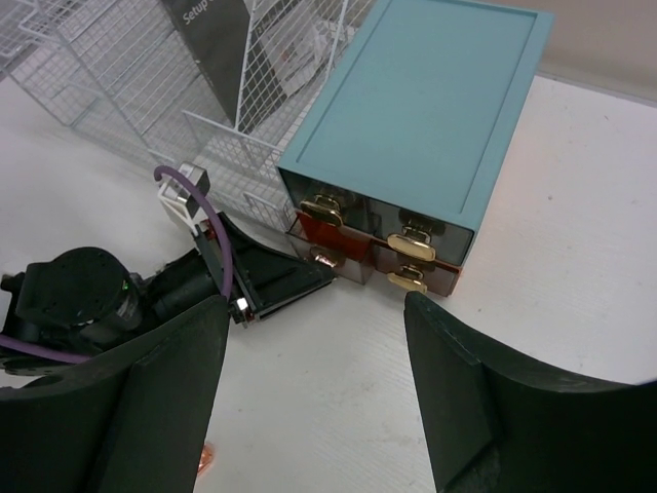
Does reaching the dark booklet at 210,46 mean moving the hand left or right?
Left

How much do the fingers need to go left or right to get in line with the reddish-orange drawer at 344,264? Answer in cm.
Right 2.0 cm

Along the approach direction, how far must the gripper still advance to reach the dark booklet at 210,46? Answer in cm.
Approx. 36.4 cm

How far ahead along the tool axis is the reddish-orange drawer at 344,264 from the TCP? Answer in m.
Approx. 0.171 m

